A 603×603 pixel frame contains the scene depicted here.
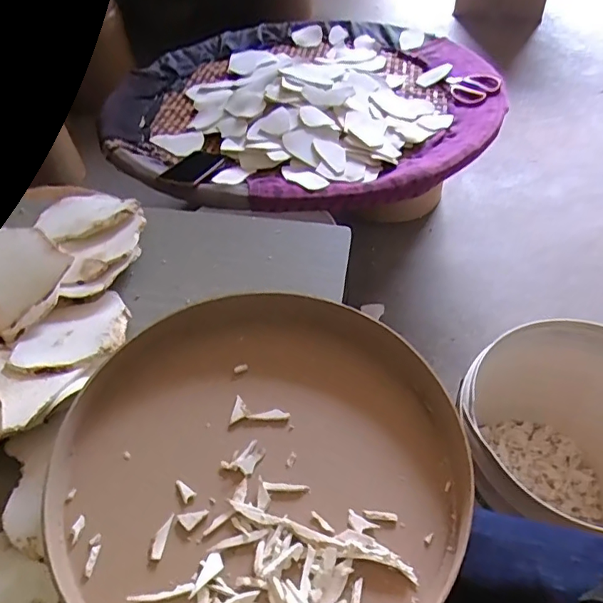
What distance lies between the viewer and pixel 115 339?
461mm

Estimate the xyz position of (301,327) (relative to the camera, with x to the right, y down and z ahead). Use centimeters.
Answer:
(0.0, 2.4, 48.1)

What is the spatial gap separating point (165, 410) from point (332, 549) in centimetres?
17.8

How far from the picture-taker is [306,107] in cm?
105.0

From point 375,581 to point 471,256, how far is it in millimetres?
977

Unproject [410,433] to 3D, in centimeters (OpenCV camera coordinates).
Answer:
(9.2, 11.1, 43.4)

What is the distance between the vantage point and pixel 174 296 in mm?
541

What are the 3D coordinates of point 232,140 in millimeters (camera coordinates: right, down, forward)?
(-140, -325, 1034)

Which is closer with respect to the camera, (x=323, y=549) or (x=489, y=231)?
(x=323, y=549)

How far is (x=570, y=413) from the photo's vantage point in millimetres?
844

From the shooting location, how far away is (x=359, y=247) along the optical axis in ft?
3.787

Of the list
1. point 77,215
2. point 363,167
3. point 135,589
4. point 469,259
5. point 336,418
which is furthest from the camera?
point 469,259

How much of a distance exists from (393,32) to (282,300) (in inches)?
46.43

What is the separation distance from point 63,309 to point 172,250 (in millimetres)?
133

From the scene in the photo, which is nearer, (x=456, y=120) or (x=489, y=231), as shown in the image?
(x=456, y=120)

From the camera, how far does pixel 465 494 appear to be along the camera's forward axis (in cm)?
39.4

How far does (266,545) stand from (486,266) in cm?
98.7

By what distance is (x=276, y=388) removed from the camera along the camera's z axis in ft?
1.504

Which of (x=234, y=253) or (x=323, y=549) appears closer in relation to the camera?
(x=323, y=549)

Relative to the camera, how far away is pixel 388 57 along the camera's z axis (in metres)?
1.306

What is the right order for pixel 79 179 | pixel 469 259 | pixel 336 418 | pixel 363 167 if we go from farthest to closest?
1. pixel 79 179
2. pixel 469 259
3. pixel 363 167
4. pixel 336 418

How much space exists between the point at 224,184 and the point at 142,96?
50.3cm

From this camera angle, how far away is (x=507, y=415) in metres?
0.893
